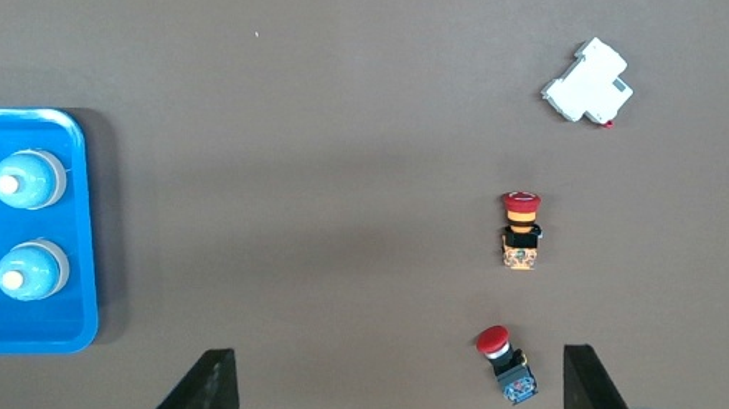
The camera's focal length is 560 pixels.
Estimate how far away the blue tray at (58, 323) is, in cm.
59.9
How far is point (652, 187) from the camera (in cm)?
59.6
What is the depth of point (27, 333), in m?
0.604
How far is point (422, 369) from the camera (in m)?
0.622
